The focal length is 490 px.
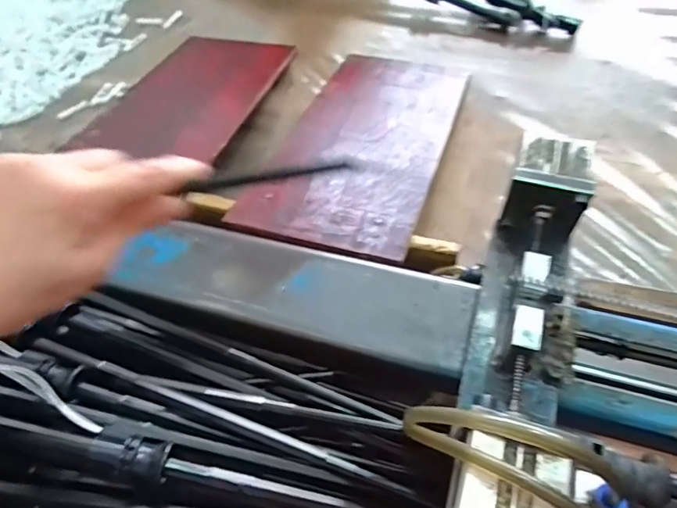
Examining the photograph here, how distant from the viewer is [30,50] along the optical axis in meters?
0.73

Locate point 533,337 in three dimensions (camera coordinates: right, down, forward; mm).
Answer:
(118, 50, 298)

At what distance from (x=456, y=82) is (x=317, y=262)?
348 mm

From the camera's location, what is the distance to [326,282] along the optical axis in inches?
15.68

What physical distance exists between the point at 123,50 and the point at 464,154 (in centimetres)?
52.6

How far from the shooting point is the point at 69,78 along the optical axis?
0.70m

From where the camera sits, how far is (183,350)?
38.8 cm

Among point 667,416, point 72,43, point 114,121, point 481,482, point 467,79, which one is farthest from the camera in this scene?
point 72,43

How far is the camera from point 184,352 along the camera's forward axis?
389 millimetres

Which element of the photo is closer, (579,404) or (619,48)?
(579,404)

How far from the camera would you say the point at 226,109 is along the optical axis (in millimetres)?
620

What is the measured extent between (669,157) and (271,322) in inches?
19.17

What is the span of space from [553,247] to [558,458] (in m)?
0.17

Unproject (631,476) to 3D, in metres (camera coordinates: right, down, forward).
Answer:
(0.164, 0.125, 0.276)

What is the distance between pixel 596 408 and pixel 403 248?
186mm

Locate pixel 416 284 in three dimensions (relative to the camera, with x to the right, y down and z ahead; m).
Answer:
(0.061, 0.024, 0.389)

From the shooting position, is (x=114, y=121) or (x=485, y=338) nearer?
(x=485, y=338)

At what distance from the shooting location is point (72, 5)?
0.78 meters

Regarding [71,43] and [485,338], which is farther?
[71,43]

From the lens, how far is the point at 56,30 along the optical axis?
745 mm

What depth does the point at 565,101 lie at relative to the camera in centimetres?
60.3

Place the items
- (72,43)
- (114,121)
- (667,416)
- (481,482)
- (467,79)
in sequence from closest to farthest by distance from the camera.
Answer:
(481,482) → (667,416) → (114,121) → (467,79) → (72,43)

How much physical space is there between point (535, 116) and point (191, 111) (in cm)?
41.6
